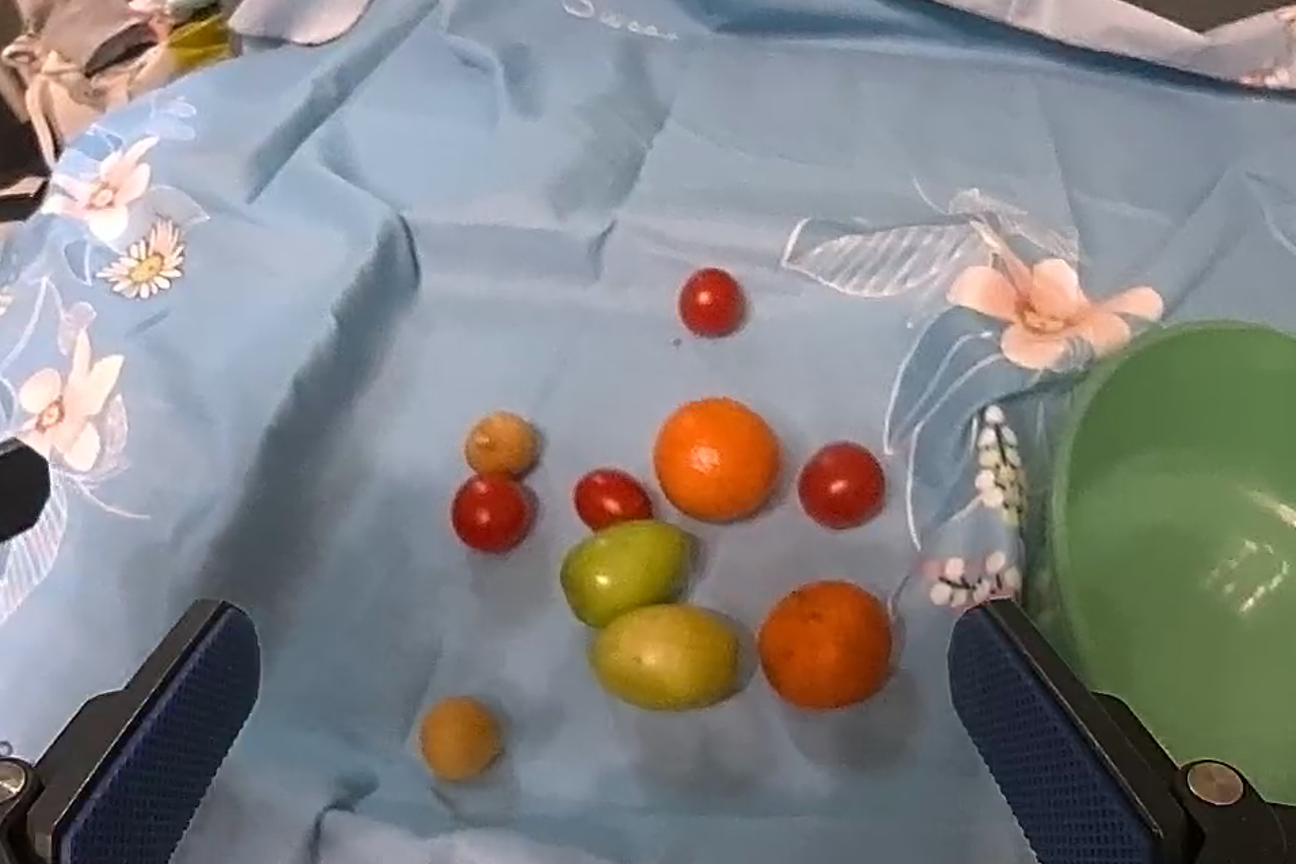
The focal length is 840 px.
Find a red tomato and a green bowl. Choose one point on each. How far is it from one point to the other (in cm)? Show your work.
Red tomato: at (839, 483), depth ~ 28.6 cm
Green bowl: at (1269, 562), depth ~ 25.1 cm
Difference in the image plane ~ 18.8 cm
Depth difference = 28.6 - 25.1 = 3.5 cm
Total distance = sqrt(difference in the image plane**2 + depth difference**2) = sqrt(18.8**2 + 3.5**2) = 19.1 cm
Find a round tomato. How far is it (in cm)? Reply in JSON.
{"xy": [606, 495], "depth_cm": 29.6}
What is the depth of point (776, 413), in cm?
34.0
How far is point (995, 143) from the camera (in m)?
0.450
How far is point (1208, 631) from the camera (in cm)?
24.3
